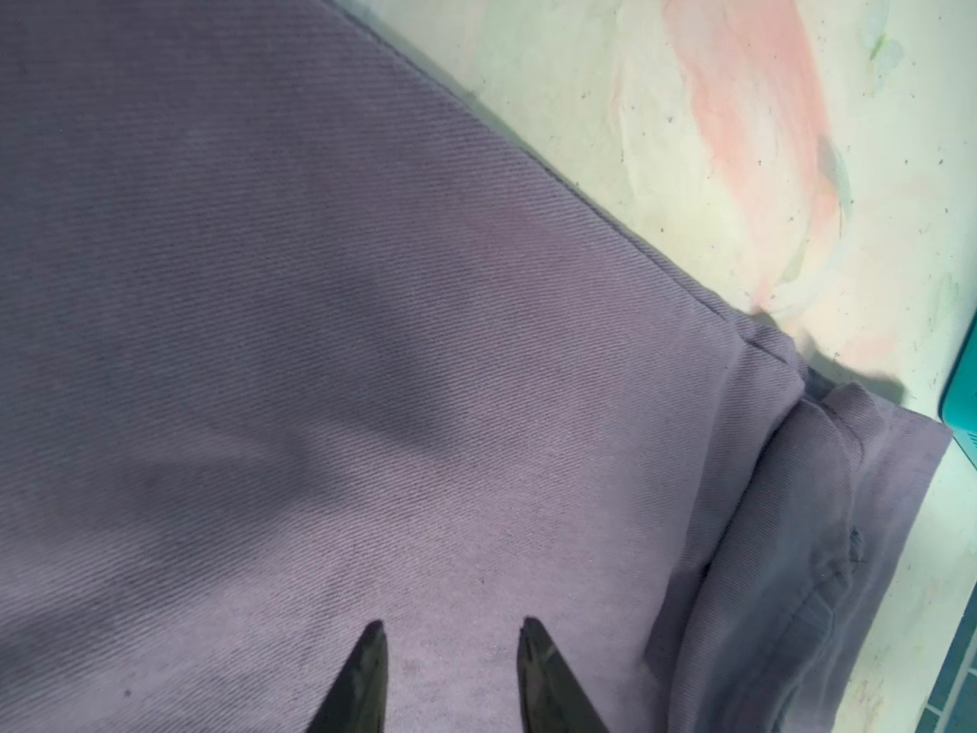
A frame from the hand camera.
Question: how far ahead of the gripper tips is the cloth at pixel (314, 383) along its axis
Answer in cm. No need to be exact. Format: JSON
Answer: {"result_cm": 4}

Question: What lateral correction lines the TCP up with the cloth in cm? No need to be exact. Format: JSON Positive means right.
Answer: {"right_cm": -4}

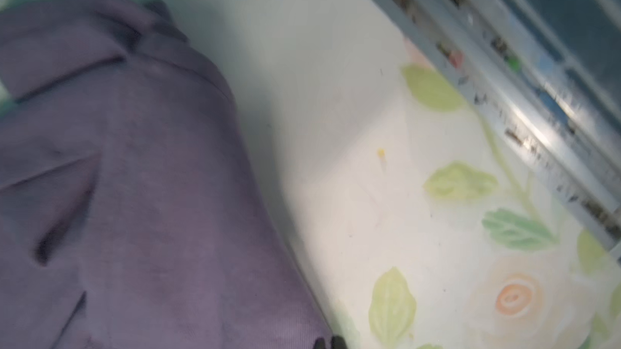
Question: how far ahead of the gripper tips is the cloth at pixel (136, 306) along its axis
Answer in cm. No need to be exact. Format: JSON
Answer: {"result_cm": 4}

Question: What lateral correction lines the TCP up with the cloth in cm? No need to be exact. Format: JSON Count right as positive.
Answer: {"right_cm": -10}

